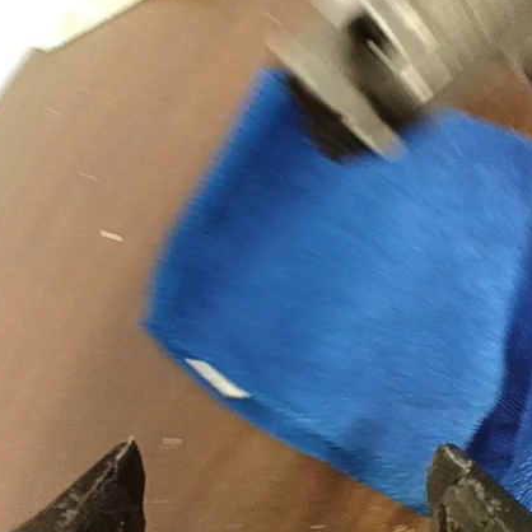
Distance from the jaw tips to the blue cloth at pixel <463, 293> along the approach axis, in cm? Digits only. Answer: 5.9
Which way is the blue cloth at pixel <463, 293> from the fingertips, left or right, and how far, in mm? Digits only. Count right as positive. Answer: +62
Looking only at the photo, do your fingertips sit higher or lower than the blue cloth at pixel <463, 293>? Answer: lower
